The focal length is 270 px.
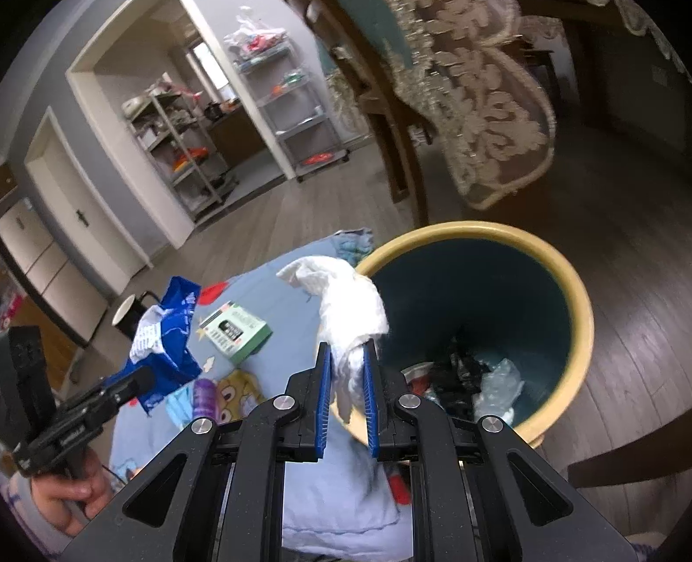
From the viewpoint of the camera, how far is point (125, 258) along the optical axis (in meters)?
2.17

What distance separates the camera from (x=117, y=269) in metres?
2.19

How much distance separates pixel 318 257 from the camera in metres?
0.17

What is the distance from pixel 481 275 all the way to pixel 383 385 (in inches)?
10.76

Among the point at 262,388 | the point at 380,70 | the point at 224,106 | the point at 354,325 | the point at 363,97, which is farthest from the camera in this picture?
the point at 224,106

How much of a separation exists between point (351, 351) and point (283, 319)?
0.25 meters

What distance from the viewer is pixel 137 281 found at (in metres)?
2.09

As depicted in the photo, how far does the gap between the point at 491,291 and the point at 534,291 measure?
6.8 cm

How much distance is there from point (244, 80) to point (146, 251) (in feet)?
5.63

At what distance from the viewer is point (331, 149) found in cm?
155.1

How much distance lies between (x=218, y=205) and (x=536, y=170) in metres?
2.55

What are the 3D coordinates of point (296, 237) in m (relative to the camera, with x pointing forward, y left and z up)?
(1.063, 0.199, 0.176)

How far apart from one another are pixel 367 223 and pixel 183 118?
2224 mm

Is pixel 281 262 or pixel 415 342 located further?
pixel 281 262

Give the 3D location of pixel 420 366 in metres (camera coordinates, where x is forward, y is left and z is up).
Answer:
(0.406, -0.119, -0.138)

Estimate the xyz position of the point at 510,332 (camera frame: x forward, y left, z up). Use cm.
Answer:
(33.1, -23.6, -7.4)

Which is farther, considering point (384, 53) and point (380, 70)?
point (380, 70)

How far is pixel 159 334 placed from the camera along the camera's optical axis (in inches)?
6.77

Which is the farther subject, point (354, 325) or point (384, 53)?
point (384, 53)

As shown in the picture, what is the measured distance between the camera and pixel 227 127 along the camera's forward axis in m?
2.87

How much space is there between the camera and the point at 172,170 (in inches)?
78.24

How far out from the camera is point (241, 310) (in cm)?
39.0

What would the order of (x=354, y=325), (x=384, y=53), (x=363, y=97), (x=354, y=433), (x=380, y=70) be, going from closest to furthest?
1. (x=354, y=325)
2. (x=354, y=433)
3. (x=384, y=53)
4. (x=380, y=70)
5. (x=363, y=97)
